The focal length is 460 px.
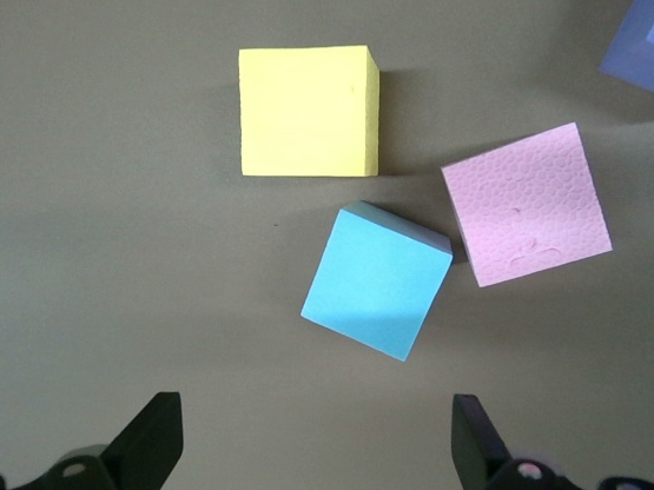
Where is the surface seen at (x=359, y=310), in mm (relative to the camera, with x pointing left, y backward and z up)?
(-16, -223, -32)

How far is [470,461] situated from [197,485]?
0.904 ft

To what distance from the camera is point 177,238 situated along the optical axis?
12.03 inches

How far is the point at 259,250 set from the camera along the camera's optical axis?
0.29 meters

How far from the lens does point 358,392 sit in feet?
0.97

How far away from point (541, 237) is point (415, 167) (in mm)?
90

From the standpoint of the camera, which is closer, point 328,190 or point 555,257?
point 555,257

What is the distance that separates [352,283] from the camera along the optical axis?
0.728 feet

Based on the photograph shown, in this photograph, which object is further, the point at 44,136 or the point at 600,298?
the point at 44,136

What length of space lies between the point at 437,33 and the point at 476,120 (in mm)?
53

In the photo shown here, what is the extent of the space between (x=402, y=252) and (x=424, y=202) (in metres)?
0.07

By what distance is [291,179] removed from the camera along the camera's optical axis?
0.28 meters

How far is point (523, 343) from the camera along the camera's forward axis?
0.27 metres

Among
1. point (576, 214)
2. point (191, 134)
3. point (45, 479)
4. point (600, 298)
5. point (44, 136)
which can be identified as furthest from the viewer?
point (44, 136)

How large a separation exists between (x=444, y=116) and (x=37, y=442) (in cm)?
38.3

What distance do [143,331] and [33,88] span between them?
6.99 inches

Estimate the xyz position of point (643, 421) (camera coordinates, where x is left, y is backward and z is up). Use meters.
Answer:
(-0.189, -0.262, -0.105)

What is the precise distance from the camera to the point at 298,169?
22.0 centimetres

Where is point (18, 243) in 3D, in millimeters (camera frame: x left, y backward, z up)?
(220, -332, 1)

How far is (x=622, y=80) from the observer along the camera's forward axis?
235mm

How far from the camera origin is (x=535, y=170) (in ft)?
0.64

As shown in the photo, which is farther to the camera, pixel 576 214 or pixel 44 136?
pixel 44 136

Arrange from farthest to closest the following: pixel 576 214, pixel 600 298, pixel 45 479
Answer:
pixel 600 298 → pixel 576 214 → pixel 45 479
